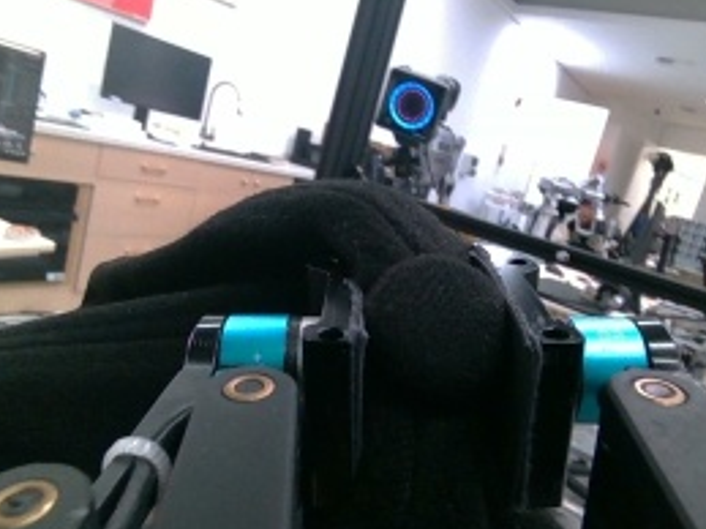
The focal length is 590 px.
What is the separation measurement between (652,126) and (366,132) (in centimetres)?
502.5

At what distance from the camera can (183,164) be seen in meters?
3.038

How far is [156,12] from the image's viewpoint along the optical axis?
318.8cm

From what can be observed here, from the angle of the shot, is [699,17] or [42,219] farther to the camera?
[699,17]

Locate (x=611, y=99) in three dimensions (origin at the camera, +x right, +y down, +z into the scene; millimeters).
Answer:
(2466, -1569, 5596)

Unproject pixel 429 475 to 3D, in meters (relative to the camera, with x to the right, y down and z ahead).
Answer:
(0.010, 0.029, 0.080)

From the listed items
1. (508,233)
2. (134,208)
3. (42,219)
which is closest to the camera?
(508,233)

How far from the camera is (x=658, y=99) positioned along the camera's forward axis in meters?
5.482

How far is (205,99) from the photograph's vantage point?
351.6 centimetres

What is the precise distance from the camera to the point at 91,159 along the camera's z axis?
264.4cm

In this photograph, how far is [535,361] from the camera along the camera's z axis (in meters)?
0.079

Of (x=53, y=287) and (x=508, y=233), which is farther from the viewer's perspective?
(x=53, y=287)

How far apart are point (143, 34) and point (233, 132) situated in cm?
82.0

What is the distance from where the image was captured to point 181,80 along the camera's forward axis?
3354mm

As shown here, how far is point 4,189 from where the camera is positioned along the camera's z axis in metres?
2.395

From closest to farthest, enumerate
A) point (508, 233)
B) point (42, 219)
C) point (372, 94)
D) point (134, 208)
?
point (508, 233) → point (372, 94) → point (42, 219) → point (134, 208)

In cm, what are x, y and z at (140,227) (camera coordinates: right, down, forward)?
(-104.6, -18.1, 292.6)

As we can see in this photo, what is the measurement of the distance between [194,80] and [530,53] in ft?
11.582

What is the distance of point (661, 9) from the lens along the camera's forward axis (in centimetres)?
480.6

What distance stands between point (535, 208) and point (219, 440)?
548.7cm

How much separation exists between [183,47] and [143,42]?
0.257m

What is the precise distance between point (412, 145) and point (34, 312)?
2.117 meters

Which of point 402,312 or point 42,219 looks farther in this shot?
point 42,219
